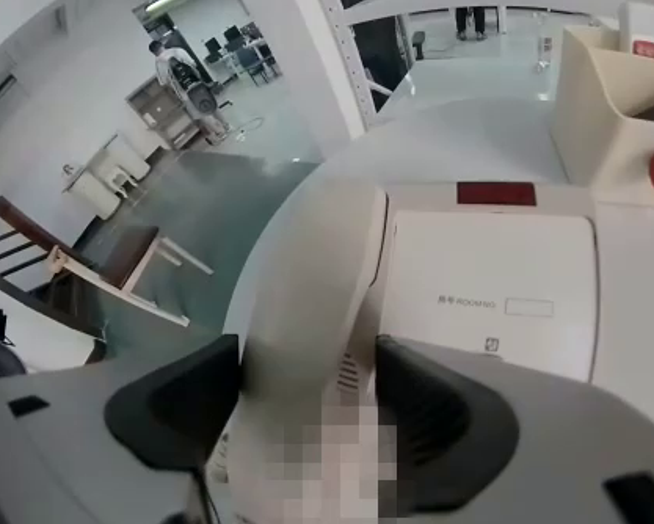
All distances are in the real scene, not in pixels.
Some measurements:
How far does pixel (193, 201) sit from pixel (257, 14)?
around 168.0 centimetres
Estimate the camera's range to pixel (217, 330).
around 106.4 centimetres
What's nearer the camera in this picture, pixel (113, 256) or pixel (460, 157)?
pixel (460, 157)
What's the distance from my viewpoint to pixel (193, 201)?
around 185.4 centimetres
How far away from the viewer does pixel (433, 251) sit?
around 11.3 centimetres
Pick the nearer of pixel (257, 14) and pixel (154, 193).
pixel (257, 14)
Find the distance between pixel (217, 330) and pixel (113, 256).
around 64.6 centimetres
